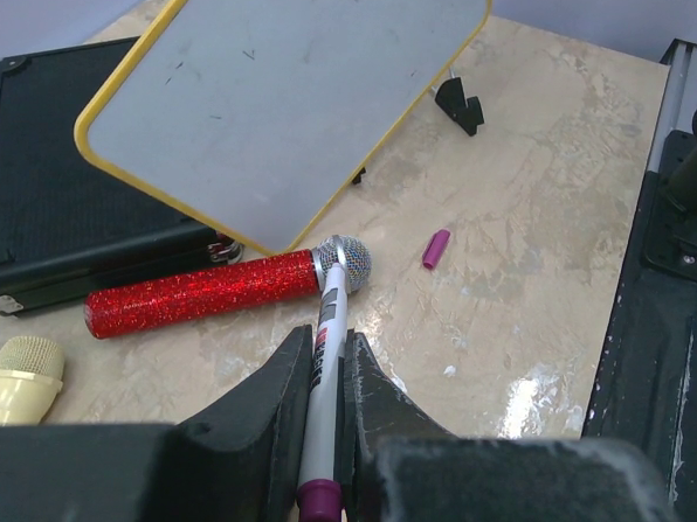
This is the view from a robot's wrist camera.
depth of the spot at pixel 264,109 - 0.320 meters
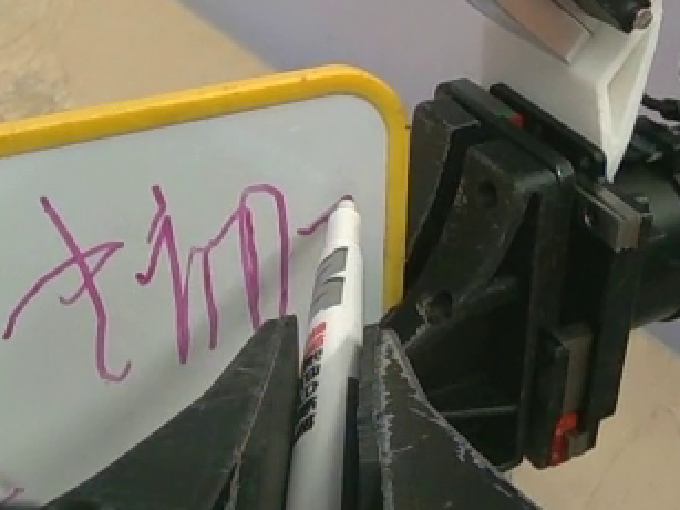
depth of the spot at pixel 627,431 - 0.545 meters
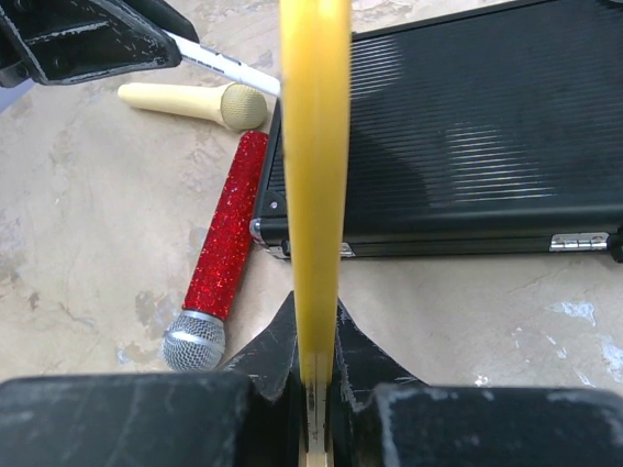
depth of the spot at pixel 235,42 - 0.561 meters
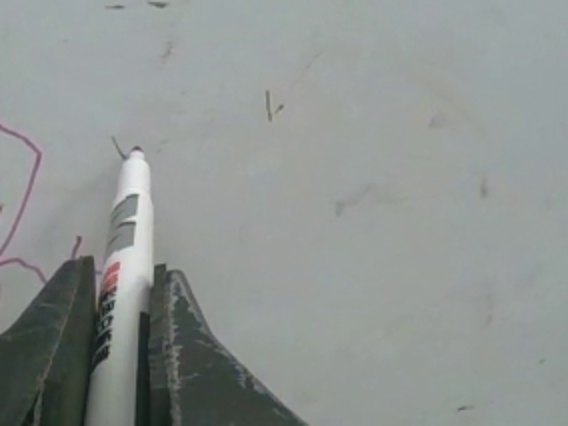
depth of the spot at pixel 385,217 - 0.260 meters
